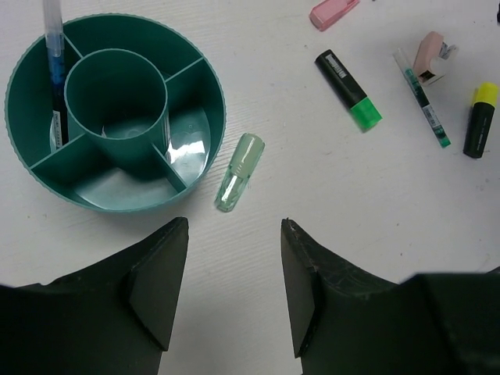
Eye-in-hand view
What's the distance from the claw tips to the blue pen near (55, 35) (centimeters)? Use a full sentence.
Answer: Measured at the fingertips, my distance to the blue pen near (55, 35) is 18.1cm.
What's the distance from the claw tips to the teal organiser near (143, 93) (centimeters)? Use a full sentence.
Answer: Measured at the fingertips, my distance to the teal organiser near (143, 93) is 15.0cm.
